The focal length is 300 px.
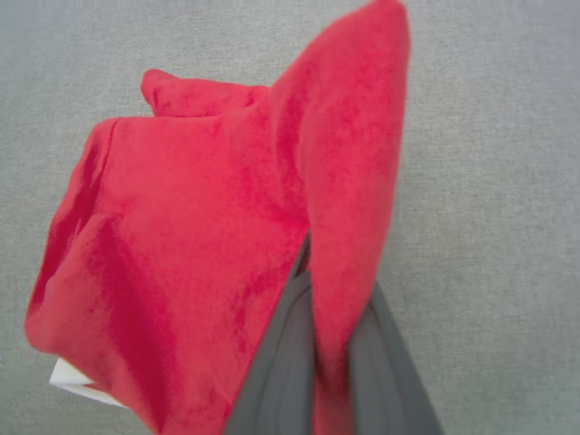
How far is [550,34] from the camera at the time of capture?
0.676ft

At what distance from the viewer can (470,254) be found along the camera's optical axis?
169mm

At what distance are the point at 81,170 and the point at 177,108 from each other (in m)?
0.07

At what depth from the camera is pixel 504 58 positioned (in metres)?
0.20

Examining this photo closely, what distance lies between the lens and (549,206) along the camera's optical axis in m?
0.17

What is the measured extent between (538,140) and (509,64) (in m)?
0.07

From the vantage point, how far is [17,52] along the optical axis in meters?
0.30

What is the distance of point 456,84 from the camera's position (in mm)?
201

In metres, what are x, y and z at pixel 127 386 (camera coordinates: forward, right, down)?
(0.155, -0.081, 0.085)

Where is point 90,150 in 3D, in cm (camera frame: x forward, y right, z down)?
(20.2, -12.8, -4.4)

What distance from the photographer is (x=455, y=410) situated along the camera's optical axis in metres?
0.15

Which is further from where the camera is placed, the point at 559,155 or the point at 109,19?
the point at 109,19

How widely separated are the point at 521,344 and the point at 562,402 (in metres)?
0.04

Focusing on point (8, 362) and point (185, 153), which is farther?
point (8, 362)

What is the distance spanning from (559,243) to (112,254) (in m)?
0.27

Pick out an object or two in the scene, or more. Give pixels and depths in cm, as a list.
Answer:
- red fabric (182, 242): 17.1 cm

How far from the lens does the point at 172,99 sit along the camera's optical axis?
0.20 metres

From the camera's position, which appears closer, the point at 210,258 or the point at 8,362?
the point at 210,258
